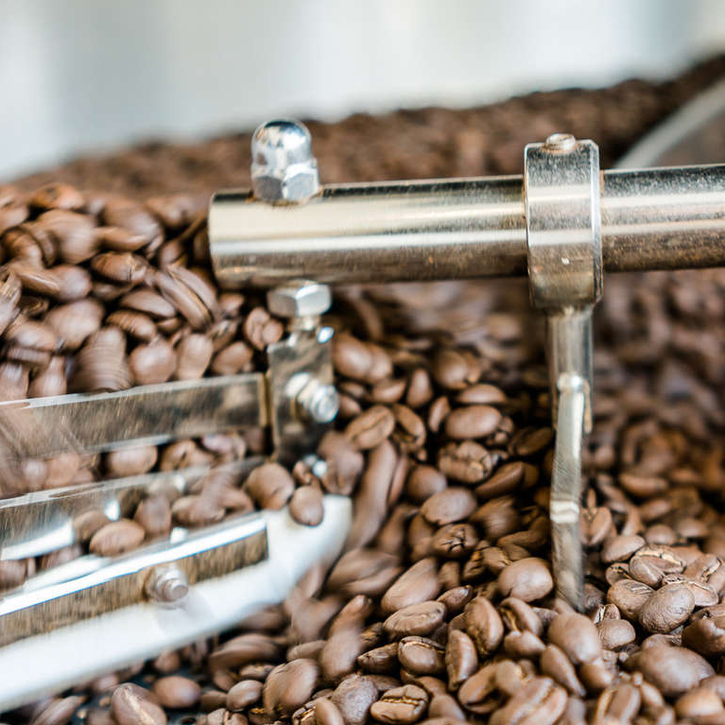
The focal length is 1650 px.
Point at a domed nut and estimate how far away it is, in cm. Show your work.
Location: (284, 163)
Opposite edges: (277, 121), (289, 201)
Size in pixels = √((289 - 277)² + (201 - 121)²) = 81 px
Actual size ≈ 1.5 cm
Distance = focal length · actual size / size in pixels = 1650 · 1.5 / 81 = 30.6 cm
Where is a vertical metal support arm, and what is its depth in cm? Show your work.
Location: (567, 323)
Opposite edges: (562, 135), (571, 605)
Size in pixels = √((571 - 562)² + (605 - 135)²) = 470 px
Actual size ≈ 8.8 cm
Distance = focal length · actual size / size in pixels = 1650 · 8.8 / 470 = 30.9 cm
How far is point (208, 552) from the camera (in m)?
0.316
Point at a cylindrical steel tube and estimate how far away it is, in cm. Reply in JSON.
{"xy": [630, 223], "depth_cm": 30.9}
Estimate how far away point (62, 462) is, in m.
0.306
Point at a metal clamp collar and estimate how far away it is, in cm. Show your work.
Location: (562, 222)
Opposite edges: (560, 135), (565, 306)
Size in pixels = √((565 - 560)² + (306 - 135)²) = 171 px
Actual size ≈ 3.2 cm
Distance = focal length · actual size / size in pixels = 1650 · 3.2 / 171 = 30.9 cm
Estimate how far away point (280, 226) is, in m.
0.314
